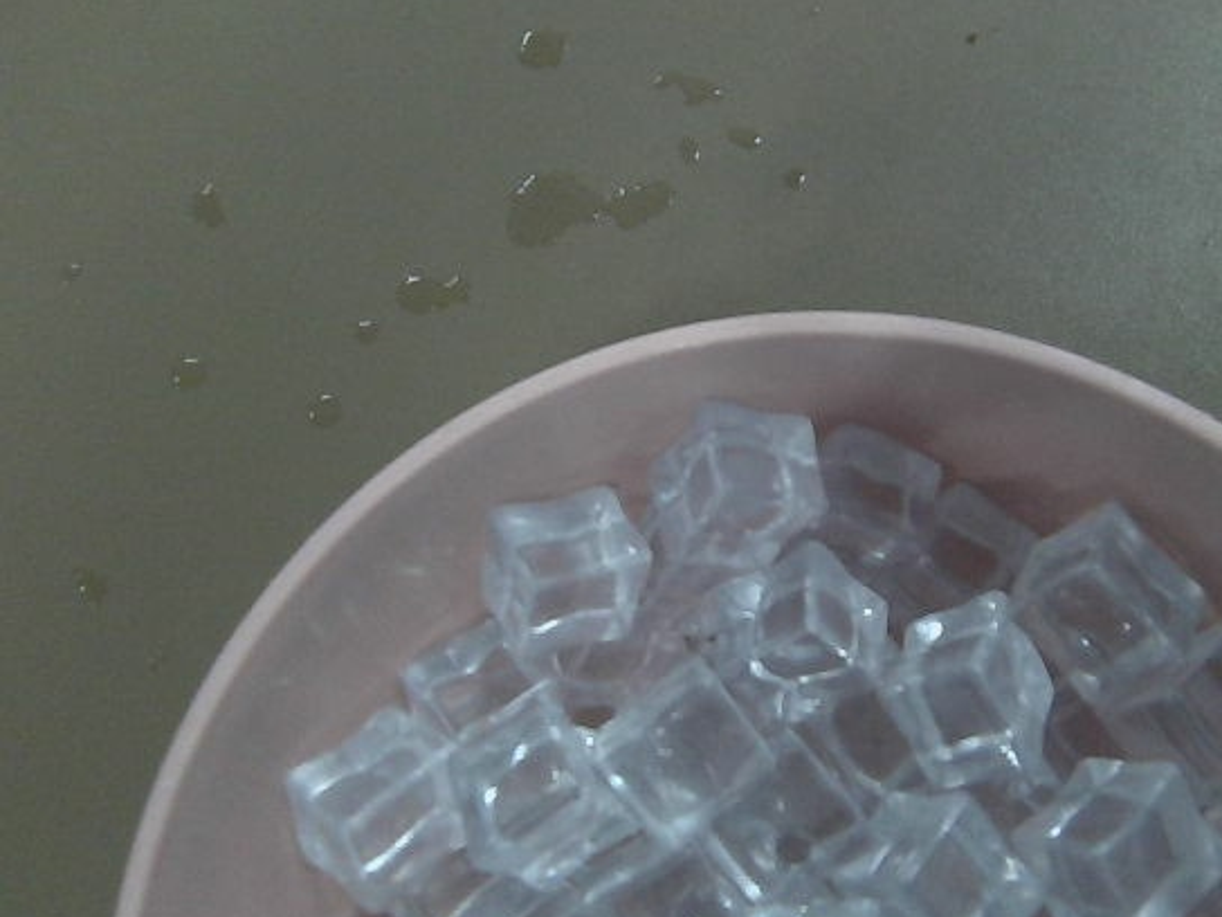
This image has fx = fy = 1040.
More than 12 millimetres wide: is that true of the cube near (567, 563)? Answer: yes
